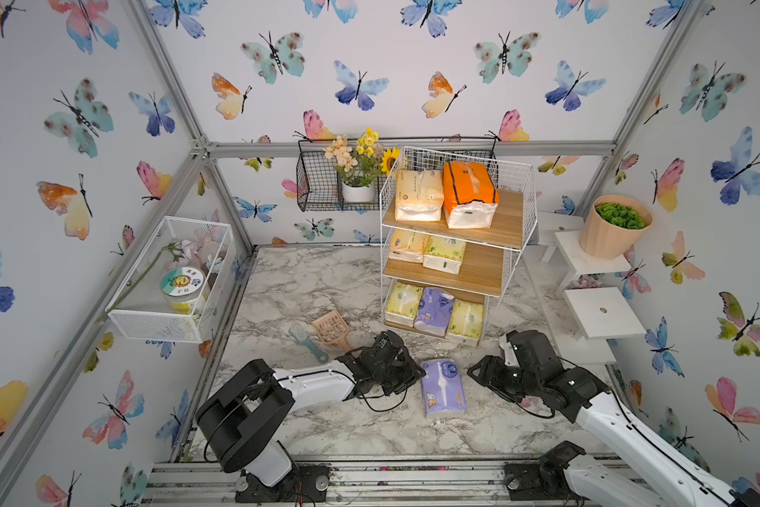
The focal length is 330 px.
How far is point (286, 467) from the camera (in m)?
0.626
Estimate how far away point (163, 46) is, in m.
0.766
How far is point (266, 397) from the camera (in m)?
0.492
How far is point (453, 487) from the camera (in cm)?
75.2
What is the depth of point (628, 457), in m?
0.483
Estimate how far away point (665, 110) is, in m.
0.804
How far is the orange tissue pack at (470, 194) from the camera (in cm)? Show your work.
Edges: (441, 194), (499, 194)
Physical size ~ 11.6 cm
Size in pixels = 499 - 441 = 58 px
Distance = focal length * physical size / size in pixels = 330 * 11.6 / 58 = 66.0 cm
